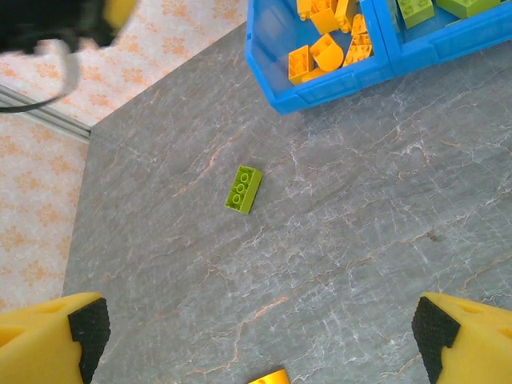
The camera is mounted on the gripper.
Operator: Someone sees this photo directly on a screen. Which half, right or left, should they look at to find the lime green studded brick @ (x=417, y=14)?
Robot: right
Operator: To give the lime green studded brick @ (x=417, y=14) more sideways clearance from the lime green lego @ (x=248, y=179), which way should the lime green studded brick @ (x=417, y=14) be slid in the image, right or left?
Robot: right
